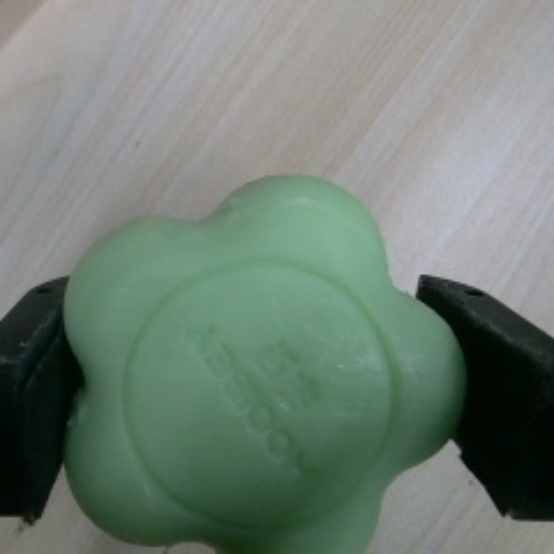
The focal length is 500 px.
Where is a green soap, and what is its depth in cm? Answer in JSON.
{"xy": [273, 388], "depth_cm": 7.1}
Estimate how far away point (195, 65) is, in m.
0.155
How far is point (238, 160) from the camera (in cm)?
15.5
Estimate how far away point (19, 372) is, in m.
0.067
